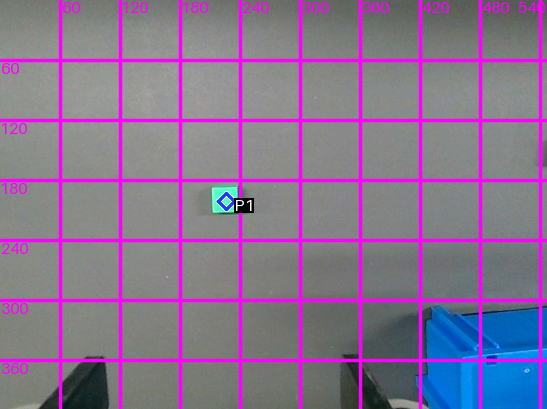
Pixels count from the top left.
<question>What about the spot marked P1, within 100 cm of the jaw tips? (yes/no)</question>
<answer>yes</answer>
